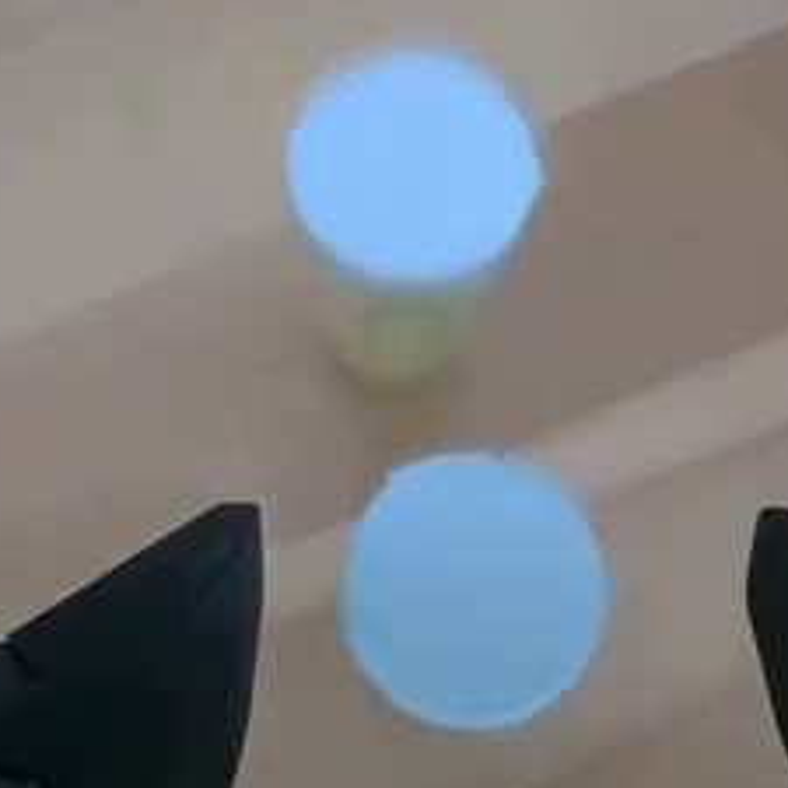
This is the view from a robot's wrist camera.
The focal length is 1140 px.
Operator: The white cap at pixel (474, 611) width? Tell me briefly.
Robot: The white cap at pixel (474, 611) has a width of 2.5 cm.
Operator: What is the depth value of the white cap at pixel (474, 611)? Tell me briefly.
Robot: Looking through the camera, the white cap at pixel (474, 611) is about 10.8 cm away.
